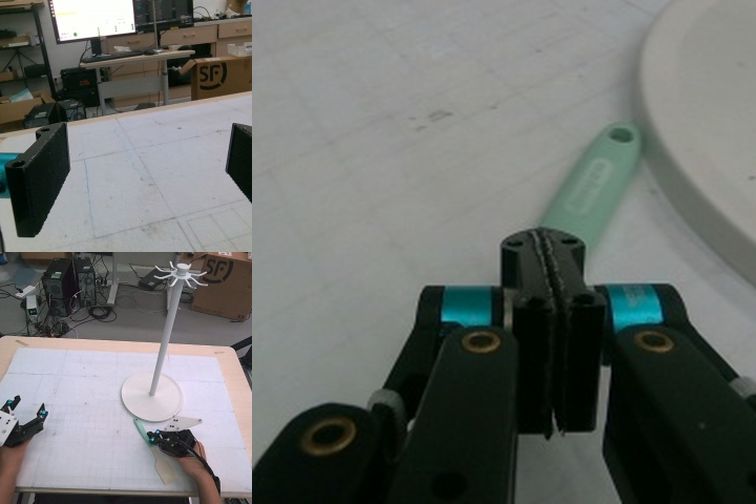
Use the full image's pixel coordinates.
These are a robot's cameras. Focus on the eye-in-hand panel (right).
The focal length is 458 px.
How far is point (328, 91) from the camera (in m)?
0.19
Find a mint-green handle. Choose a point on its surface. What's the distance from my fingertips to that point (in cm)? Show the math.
Where the fingertips would meet: at (528, 278), depth ≈ 11.2 cm
Mint-green handle: at (587, 189), depth ≈ 13.5 cm
Ahead = object depth - fingertip depth = 13.5 - 11.2 = 2.3 cm
Right of the fingertips ≈ 1.9 cm
Down from the fingertips ≈ -2.5 cm
Total distance = √(ahead² + right² + down²) = √(2.3² + 1.9² + (-2.5)²) = 3.9 cm
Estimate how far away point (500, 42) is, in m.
0.20
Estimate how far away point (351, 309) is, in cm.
12.6
